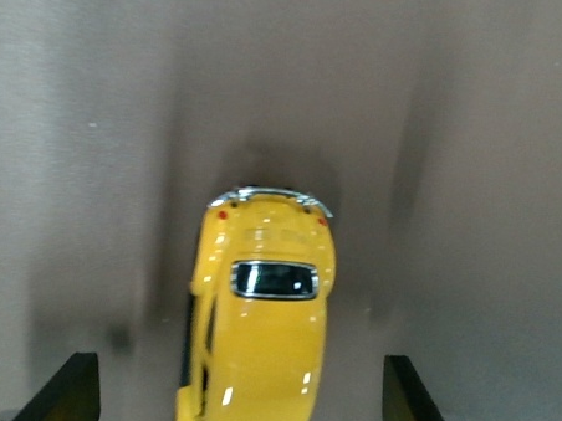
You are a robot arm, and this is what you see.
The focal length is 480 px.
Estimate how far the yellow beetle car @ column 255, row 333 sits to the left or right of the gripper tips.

5 millimeters right

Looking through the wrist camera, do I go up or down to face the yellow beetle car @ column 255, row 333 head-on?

up

